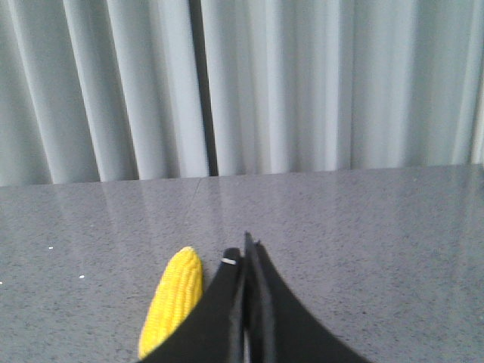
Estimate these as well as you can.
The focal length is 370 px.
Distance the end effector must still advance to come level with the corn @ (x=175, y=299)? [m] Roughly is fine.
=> 0.20 metres.
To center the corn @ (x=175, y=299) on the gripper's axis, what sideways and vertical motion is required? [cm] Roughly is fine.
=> Left by 7 centimetres / down by 18 centimetres.
